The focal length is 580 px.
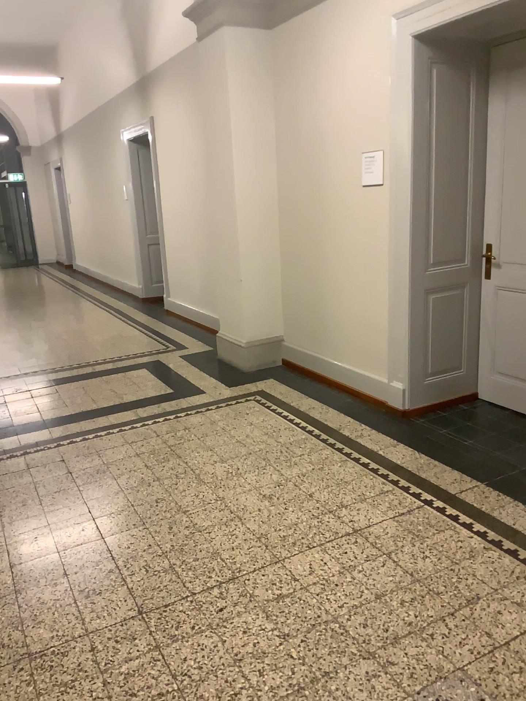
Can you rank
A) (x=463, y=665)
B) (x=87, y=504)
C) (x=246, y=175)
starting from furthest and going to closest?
(x=246, y=175) → (x=87, y=504) → (x=463, y=665)

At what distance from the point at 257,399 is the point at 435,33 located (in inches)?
104

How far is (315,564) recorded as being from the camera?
7.91ft

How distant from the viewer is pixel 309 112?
4359mm

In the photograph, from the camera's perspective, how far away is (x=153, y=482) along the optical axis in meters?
3.19

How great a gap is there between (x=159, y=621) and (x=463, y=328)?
2806mm

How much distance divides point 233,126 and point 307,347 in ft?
6.26

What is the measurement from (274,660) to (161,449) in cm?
185

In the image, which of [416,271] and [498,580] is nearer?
[498,580]

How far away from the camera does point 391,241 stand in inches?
146

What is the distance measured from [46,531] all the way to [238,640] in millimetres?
1204

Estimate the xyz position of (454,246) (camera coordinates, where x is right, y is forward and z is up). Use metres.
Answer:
(1.27, 3.82, 0.63)

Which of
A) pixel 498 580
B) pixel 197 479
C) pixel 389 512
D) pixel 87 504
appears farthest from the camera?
pixel 197 479

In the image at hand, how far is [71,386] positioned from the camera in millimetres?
4883

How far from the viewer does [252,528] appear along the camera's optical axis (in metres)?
2.70

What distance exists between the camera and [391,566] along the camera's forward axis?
7.77ft

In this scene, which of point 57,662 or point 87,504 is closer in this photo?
point 57,662

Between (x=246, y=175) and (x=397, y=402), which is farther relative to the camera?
(x=246, y=175)

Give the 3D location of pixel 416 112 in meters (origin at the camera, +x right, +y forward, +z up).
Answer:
(0.92, 3.47, 1.38)

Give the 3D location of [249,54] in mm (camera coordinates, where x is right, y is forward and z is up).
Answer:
(-101, 4680, 2320)

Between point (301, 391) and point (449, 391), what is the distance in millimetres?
1087

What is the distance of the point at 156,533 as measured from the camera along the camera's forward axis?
2691 mm

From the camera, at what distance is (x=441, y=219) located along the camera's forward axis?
3756 mm
